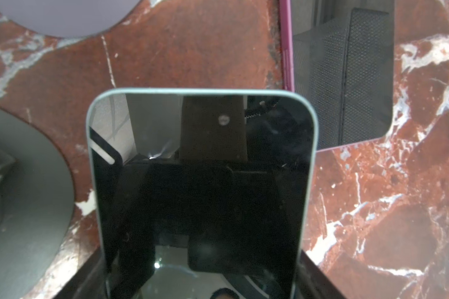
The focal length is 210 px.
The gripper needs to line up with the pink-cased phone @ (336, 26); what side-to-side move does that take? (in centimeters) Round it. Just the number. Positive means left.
-7
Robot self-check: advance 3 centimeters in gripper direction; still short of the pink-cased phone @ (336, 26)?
Yes
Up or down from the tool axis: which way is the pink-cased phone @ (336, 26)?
up
